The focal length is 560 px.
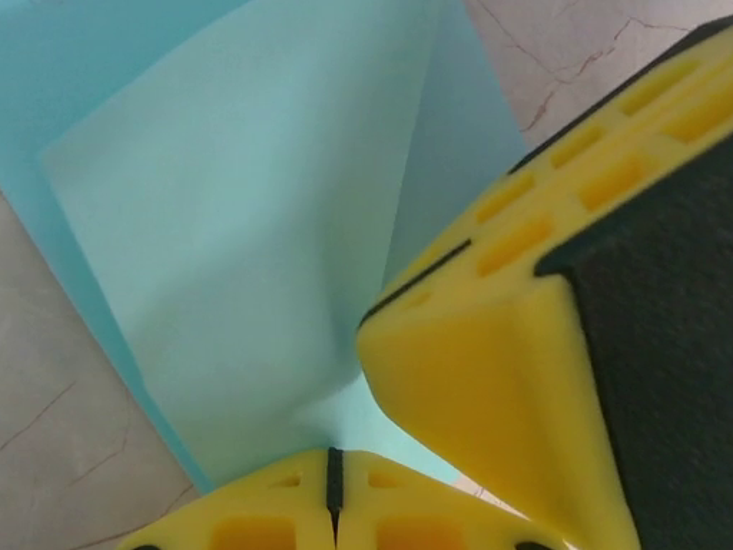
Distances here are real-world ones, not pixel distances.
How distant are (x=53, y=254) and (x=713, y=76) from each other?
0.08 m

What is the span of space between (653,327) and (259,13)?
77 millimetres

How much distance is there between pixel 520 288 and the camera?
0.05 m

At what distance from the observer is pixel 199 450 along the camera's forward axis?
0.08 m

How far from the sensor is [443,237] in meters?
0.09

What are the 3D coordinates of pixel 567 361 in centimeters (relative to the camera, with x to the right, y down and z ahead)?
(1.8, 0.8, 5.2)

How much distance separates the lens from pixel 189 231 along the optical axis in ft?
0.28

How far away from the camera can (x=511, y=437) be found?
0.202 feet

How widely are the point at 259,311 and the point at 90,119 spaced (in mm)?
38

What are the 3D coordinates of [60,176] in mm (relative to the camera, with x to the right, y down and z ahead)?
(-43, -14, 75)

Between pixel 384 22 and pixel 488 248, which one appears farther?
pixel 384 22

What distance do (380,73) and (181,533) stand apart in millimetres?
82

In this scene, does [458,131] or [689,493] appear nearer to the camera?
[689,493]

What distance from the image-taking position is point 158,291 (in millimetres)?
82

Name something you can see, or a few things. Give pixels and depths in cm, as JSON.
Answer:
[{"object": "sheet", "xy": [254, 241], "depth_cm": 9.0}]

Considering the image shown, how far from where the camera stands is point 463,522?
0.227 feet

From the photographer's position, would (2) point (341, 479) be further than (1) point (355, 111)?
No

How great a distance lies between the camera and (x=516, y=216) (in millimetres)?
69
